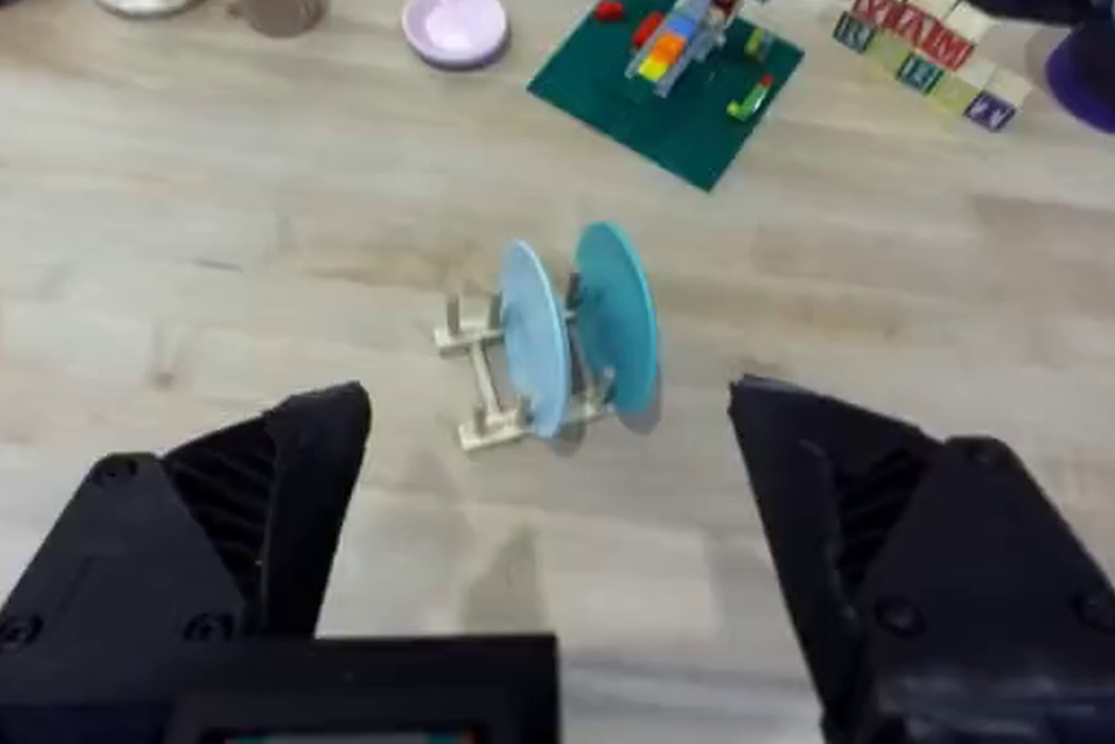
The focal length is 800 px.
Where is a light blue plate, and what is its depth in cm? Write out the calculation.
Position in the image: (531, 315)
Opposite edges: (518, 240), (553, 436)
Apparent span = sqrt((553 - 518)^2 + (436 - 240)^2) = 199 px
Physical span: about 11.0 cm
Depth = focal length * physical span / apparent span = 800 * 11.0 / 199 = 44.2 cm
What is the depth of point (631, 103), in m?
0.60
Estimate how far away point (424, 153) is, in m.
0.58
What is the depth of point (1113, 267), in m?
0.58
